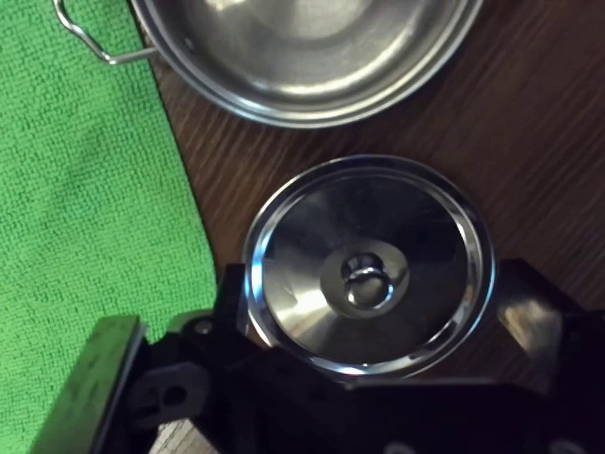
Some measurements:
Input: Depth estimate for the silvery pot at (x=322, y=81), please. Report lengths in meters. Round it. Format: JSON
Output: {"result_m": 0.16}
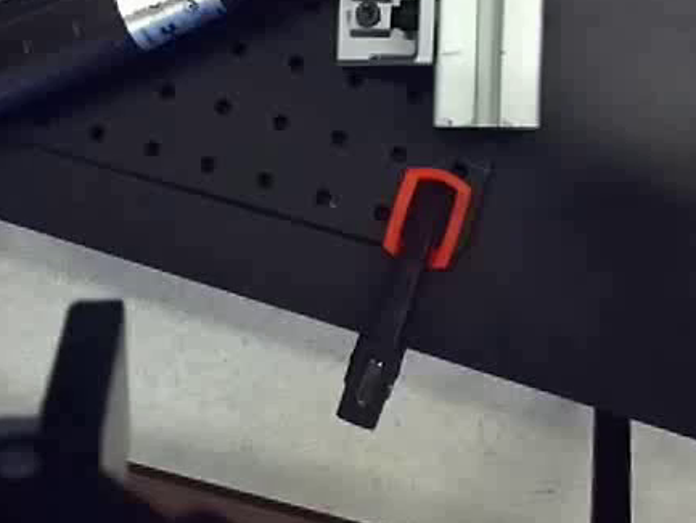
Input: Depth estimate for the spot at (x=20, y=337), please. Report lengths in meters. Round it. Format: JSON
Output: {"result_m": 1.22}
